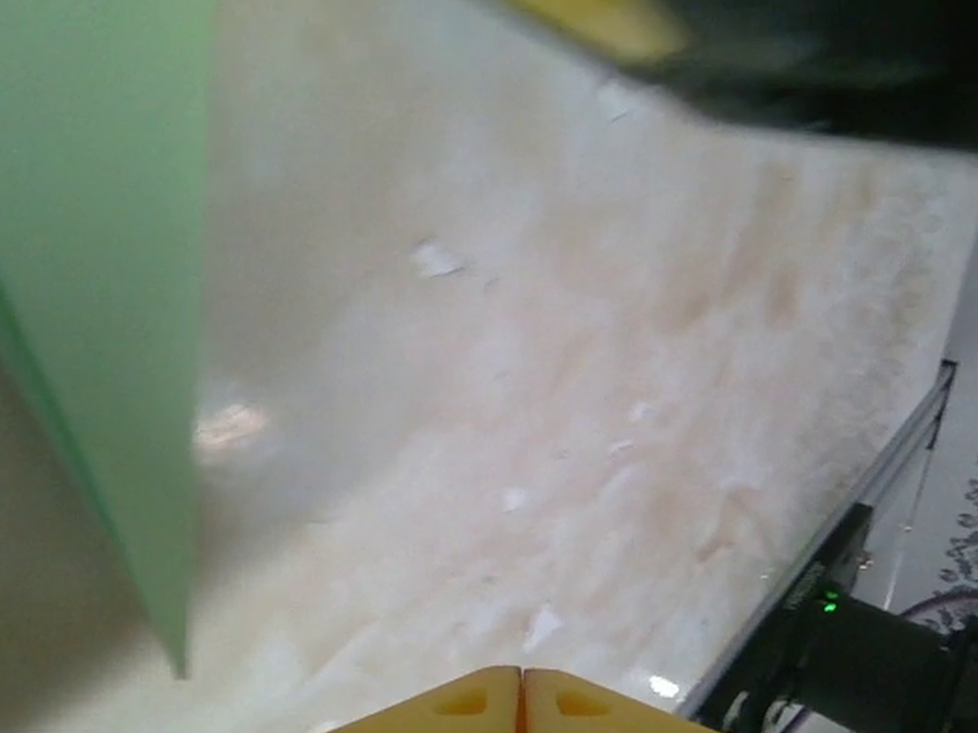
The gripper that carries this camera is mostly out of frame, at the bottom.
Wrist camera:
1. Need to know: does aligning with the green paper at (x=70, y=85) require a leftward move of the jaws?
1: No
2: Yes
2
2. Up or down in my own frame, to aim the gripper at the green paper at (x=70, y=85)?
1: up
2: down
1
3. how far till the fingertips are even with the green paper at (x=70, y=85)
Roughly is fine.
7 mm.
